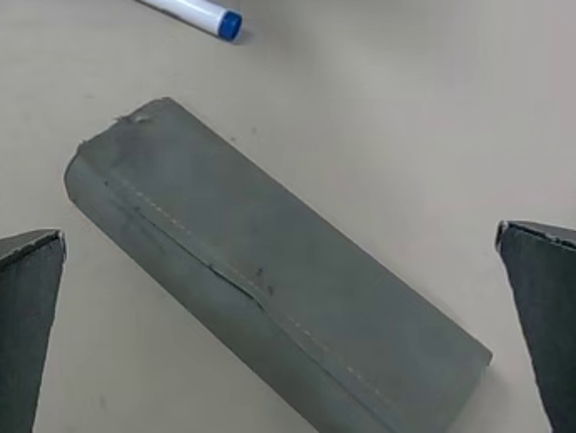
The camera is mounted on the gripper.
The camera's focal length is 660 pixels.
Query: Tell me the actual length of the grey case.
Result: Approximately 148 millimetres
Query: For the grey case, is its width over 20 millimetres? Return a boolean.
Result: True
